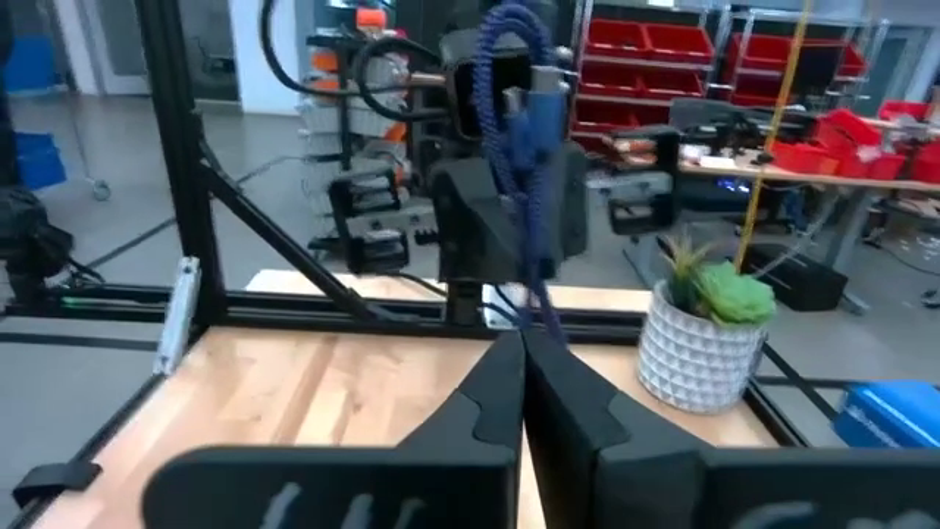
Operator: distance gripper fingertips→the blue controller box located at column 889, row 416?
(A) 13 inches
(B) 27 inches
Robot: A
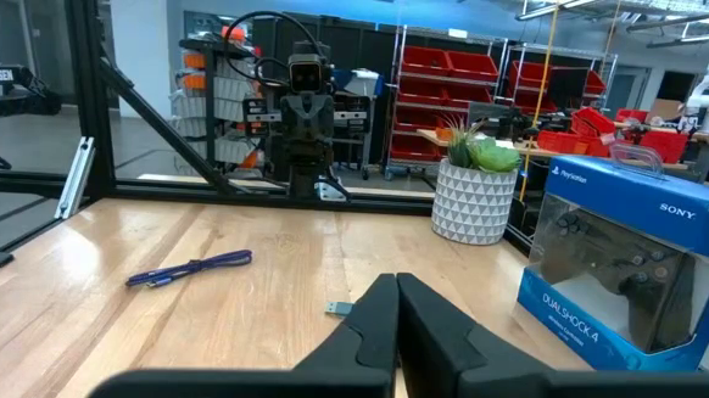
Operator: distance gripper fingertips→the blue controller box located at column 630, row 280?
(A) 25 inches
(B) 13 inches
Robot: B
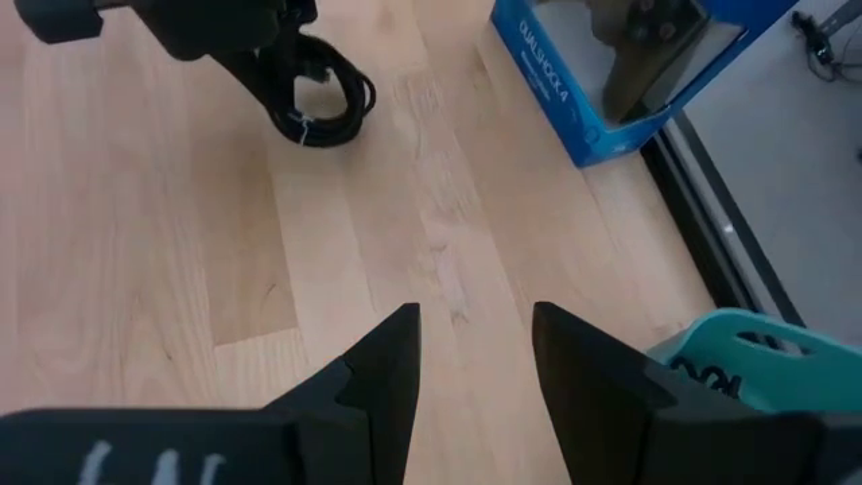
Operator: distance gripper fingertips→the teal bin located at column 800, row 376?
(A) 5 inches
(B) 3 inches
(C) 11 inches
Robot: C
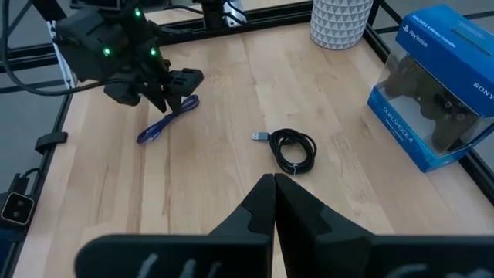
Operator: distance gripper fingertips→the connector located at column 259, row 136?
(A) 14 inches
(B) 7 inches
(C) 27 inches
Robot: A
